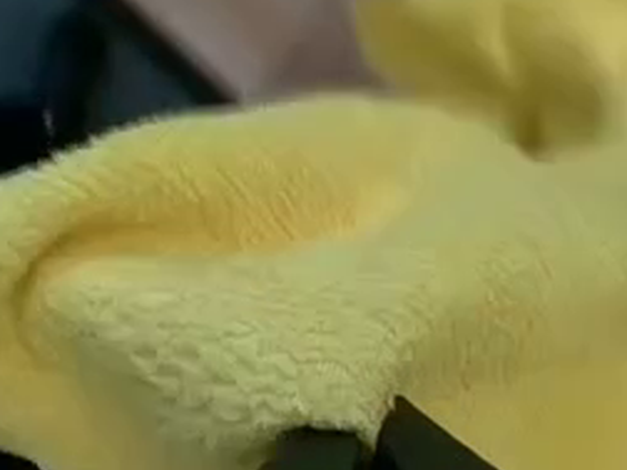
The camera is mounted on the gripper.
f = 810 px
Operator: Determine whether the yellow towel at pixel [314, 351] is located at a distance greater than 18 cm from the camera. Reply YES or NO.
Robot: NO
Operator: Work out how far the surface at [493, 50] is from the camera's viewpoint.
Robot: 30.0 cm
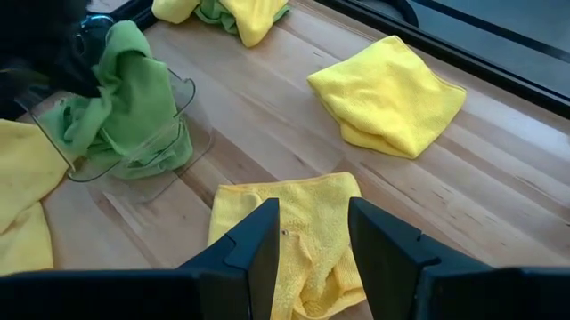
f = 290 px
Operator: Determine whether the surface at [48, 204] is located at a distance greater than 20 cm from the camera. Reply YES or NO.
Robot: YES
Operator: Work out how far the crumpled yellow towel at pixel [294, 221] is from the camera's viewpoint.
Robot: 35.7 cm
